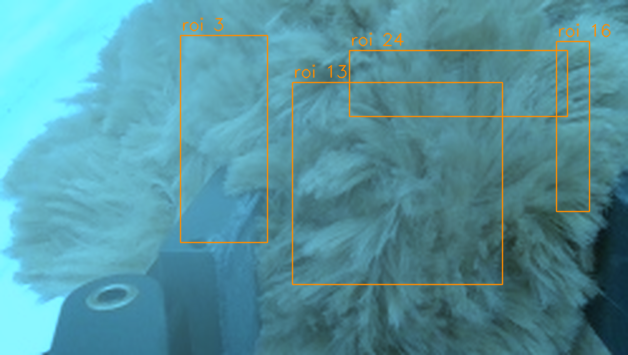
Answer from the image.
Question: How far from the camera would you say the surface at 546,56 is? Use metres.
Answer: 0.079 metres

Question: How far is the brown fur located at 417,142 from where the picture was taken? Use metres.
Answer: 0.079 metres

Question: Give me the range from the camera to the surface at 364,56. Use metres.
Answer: 0.080 metres

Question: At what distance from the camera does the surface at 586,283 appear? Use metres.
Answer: 0.082 metres

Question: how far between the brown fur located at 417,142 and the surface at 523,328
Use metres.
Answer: 0.033 metres

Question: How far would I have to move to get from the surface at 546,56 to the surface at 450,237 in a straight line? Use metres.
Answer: 0.031 metres

